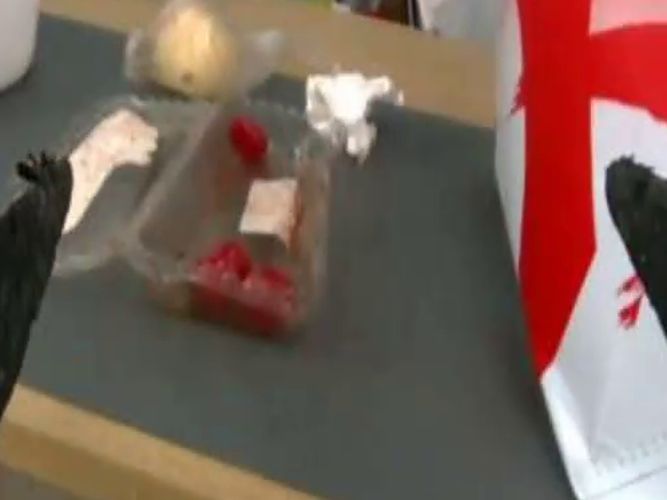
Which of the point at column 374, row 360 and the point at column 7, row 273 is the camera farther from? Answer: the point at column 374, row 360
distance from camera to the point at column 137, row 191? Round it. Write numbers in words. Answer: forty-two centimetres
Camera-to-point at column 370, row 257 range? Round it. Write numbers in words. Answer: forty-three centimetres
If I'm looking through this camera, how far away is the point at column 316, row 135? Round it. Write numbers in words. Answer: fifty-three centimetres
